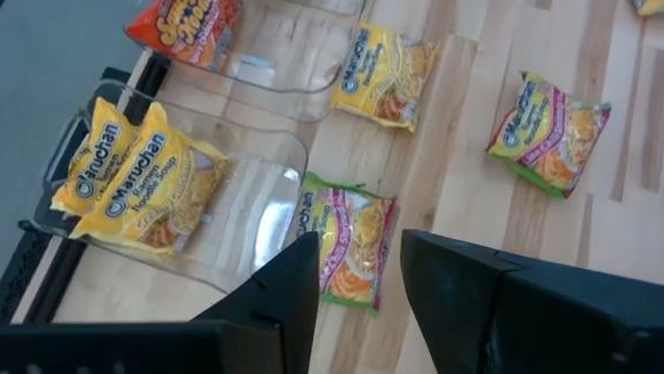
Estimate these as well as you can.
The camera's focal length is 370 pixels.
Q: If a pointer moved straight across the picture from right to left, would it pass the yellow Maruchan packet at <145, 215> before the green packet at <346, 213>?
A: no
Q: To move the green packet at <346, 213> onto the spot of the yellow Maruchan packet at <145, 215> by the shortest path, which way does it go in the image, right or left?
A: left
